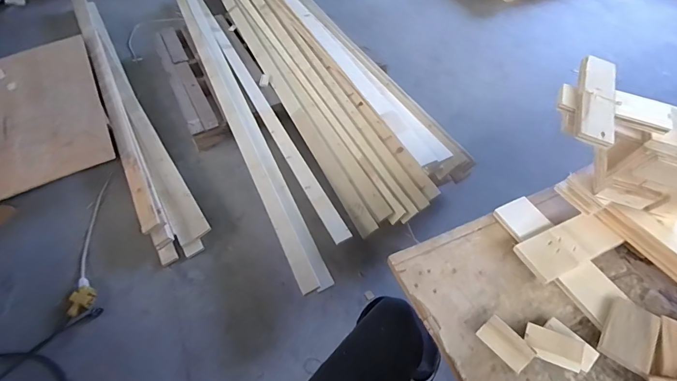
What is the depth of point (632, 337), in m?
0.51
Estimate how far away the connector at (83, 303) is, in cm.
142.4
